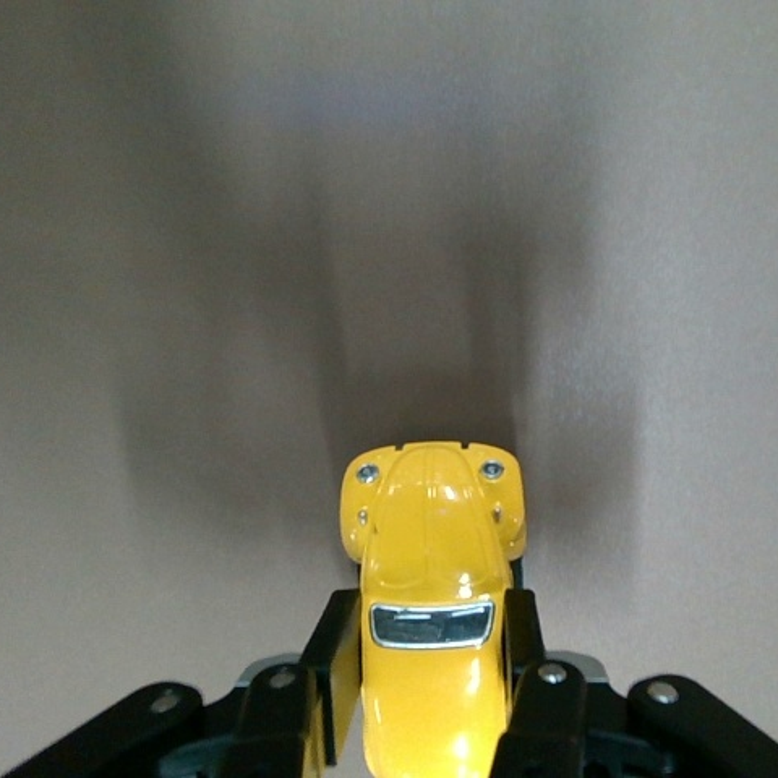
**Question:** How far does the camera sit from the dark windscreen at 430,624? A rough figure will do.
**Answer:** 0.14 m or so.

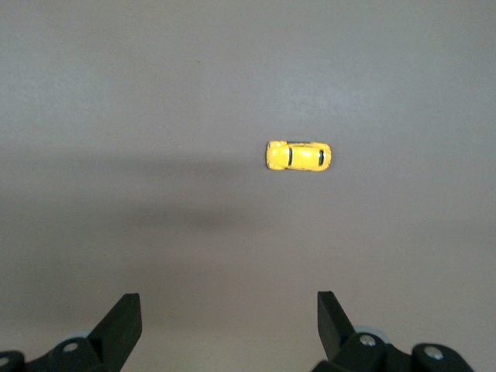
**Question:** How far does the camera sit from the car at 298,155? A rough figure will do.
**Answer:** 0.47 m or so.

